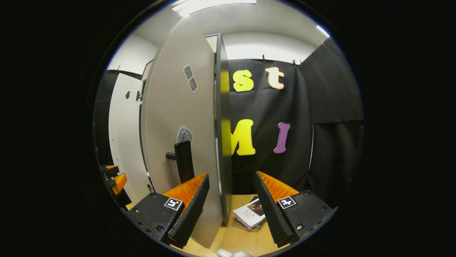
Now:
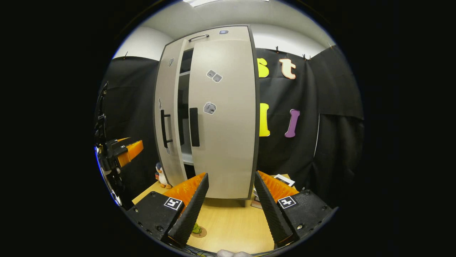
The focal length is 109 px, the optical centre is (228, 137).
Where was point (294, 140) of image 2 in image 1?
[285, 155]
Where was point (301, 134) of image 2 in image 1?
[293, 148]
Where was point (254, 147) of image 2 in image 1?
[221, 175]
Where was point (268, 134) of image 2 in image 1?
[253, 152]
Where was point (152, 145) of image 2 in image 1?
hidden
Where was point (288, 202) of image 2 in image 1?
on the gripper
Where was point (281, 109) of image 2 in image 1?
[268, 124]
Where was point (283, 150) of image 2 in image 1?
[272, 167]
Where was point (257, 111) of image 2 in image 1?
[220, 134]
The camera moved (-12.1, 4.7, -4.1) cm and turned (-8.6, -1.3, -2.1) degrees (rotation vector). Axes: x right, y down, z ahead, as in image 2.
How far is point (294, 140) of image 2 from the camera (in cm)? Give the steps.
Same point in image 1: (285, 155)
Lens distortion: too large to triangulate
Estimated depth ≈ 90.8 cm
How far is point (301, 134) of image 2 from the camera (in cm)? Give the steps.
Same point in image 1: (293, 148)
Lens distortion: too large to triangulate
Estimated depth ≈ 88.3 cm
